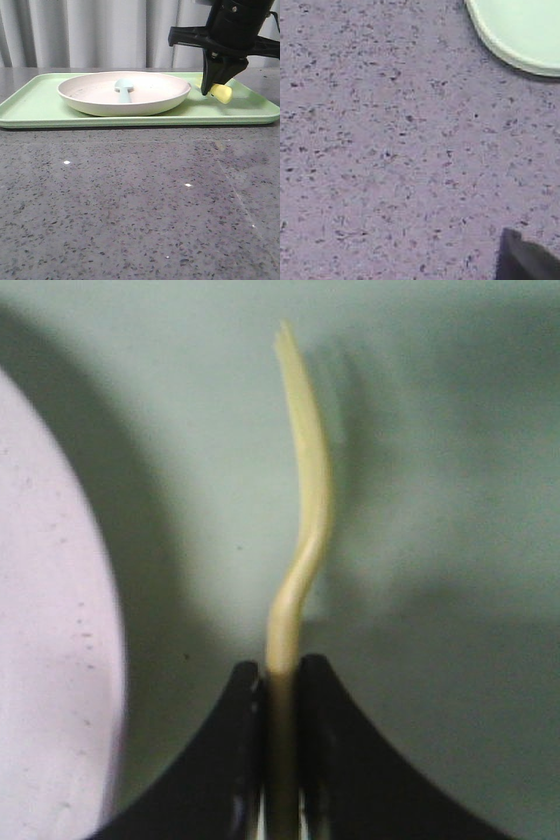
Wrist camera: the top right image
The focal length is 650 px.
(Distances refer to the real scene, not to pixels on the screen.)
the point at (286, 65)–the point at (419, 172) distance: 79 millimetres
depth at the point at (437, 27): 313 millimetres
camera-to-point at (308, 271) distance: 238 millimetres
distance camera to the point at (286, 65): 289 millimetres
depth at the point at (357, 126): 276 millimetres
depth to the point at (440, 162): 272 millimetres
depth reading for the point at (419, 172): 268 millimetres
